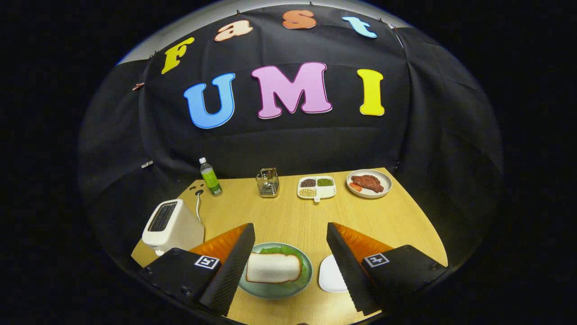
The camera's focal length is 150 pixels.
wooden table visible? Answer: yep
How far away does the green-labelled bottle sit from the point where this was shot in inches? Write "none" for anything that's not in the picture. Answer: around 24.2 inches
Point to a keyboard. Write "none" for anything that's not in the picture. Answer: none
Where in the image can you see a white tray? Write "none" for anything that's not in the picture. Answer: (330, 275)
